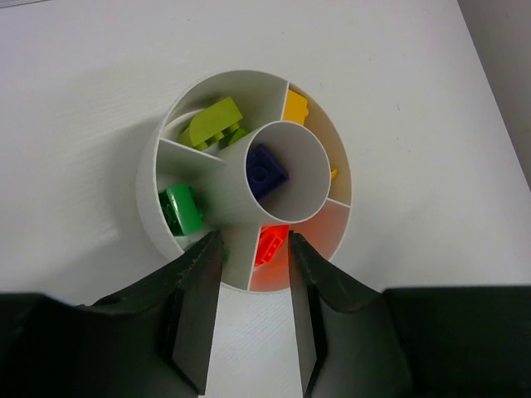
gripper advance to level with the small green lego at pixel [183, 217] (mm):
43
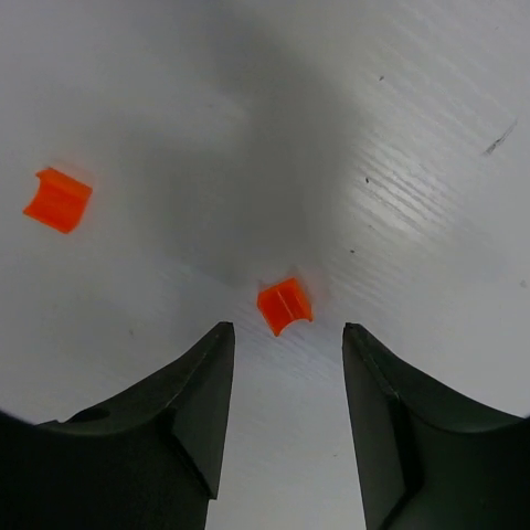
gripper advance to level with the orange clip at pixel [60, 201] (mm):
34
